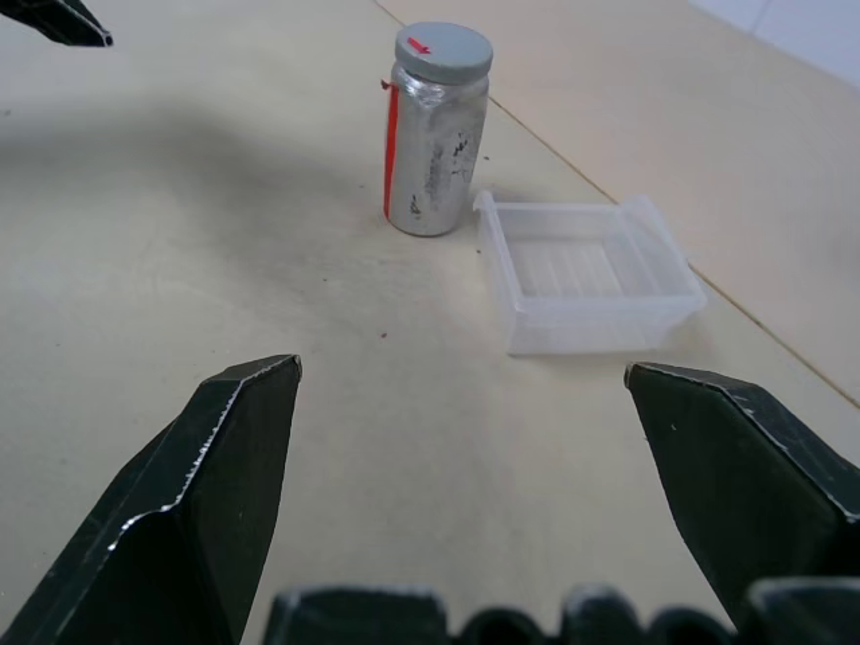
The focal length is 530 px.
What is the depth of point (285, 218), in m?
0.325
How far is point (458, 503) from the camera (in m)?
0.221
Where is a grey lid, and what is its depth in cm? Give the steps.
Location: (452, 54)
Opposite edges: (395, 53), (492, 53)
Size in the image = 492 - 395 = 97 px
Actual size ≈ 4.8 cm
Depth = focal length * actual size / size in the image = 530 * 4.8 / 97 = 26.2 cm
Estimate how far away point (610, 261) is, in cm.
32.8
